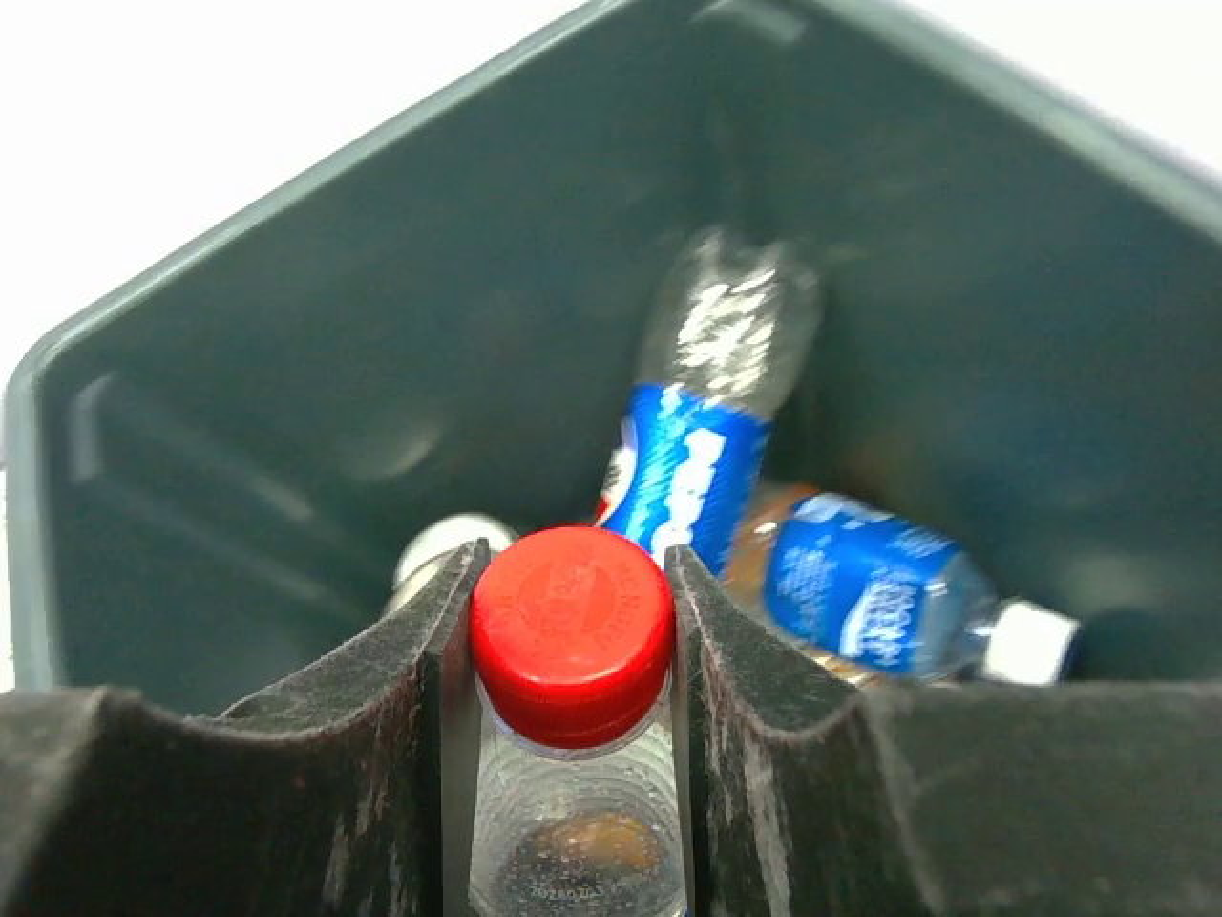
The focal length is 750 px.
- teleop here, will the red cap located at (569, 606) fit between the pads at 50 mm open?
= yes
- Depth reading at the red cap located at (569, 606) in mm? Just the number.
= 116
